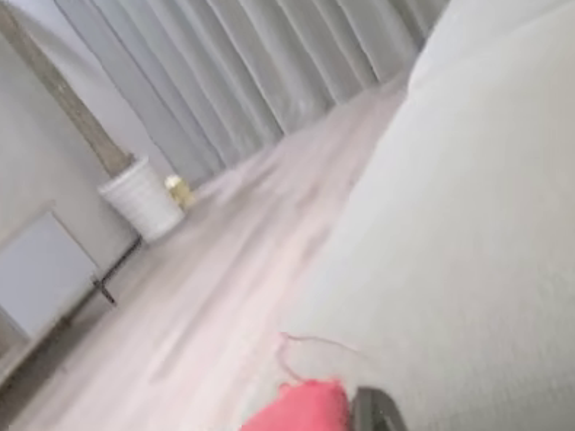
**Question:** How far apart, point to point, are pixel (26, 302) and pixel (104, 111) in metres?
**Answer:** 1.63 m

**Question:** How much farther from the viewer is pixel (26, 302) than pixel (450, 32) in metres?
**Answer:** 0.94 m

**Question:** Is the gap between the camera and pixel (240, 26) smaller than 2 m? Reply YES or NO.
**Answer:** NO

